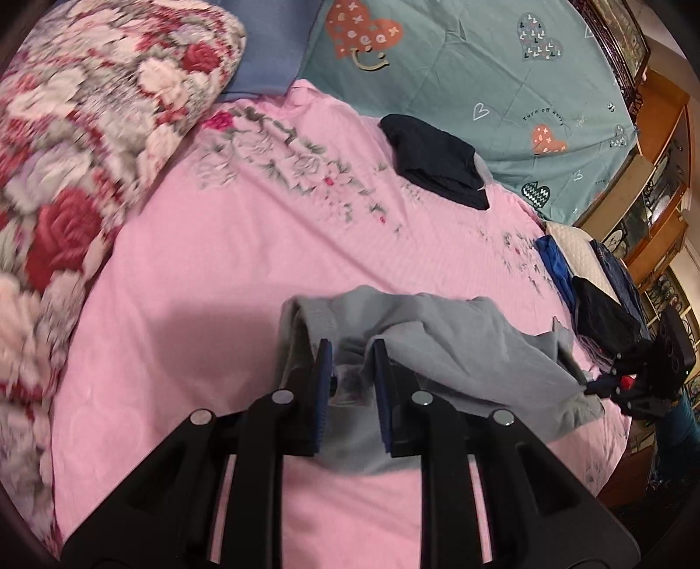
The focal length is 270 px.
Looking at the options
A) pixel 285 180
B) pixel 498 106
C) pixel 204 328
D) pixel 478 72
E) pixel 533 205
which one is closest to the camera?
pixel 204 328

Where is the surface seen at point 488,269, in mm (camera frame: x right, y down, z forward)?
(236, -16, 415)

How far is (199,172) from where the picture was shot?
25.6cm

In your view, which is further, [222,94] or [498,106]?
[498,106]

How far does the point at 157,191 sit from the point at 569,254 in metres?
0.998

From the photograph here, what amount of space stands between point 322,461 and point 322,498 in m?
0.028

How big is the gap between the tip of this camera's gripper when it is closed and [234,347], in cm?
10.0

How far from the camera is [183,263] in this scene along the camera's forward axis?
19.8cm

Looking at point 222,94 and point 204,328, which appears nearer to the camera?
point 204,328

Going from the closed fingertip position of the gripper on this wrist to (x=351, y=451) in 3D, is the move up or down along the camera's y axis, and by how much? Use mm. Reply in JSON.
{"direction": "down", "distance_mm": 82}

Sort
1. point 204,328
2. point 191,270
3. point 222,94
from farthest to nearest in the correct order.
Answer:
point 222,94 > point 191,270 > point 204,328

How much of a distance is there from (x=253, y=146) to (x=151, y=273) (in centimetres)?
22.8

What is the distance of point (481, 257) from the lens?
427 mm

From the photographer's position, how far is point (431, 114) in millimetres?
518

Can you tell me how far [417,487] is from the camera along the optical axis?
0.519ft

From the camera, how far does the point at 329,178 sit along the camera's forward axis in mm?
350

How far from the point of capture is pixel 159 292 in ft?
0.572

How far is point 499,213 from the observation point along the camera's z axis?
57.4cm

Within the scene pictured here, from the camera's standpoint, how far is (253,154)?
0.312 meters

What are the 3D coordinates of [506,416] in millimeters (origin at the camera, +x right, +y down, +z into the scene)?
(47, 41, 63)

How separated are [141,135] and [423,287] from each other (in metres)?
0.344

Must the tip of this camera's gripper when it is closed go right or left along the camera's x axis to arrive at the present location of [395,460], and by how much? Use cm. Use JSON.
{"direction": "right", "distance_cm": 3.3}

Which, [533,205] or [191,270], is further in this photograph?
[533,205]

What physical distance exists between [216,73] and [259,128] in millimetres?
116

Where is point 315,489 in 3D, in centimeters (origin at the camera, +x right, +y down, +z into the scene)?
(-2.2, 13.7, 13.5)

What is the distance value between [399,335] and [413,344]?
0.044 feet

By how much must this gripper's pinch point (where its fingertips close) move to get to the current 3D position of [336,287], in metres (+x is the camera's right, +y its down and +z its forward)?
(-0.012, -0.026, 0.126)
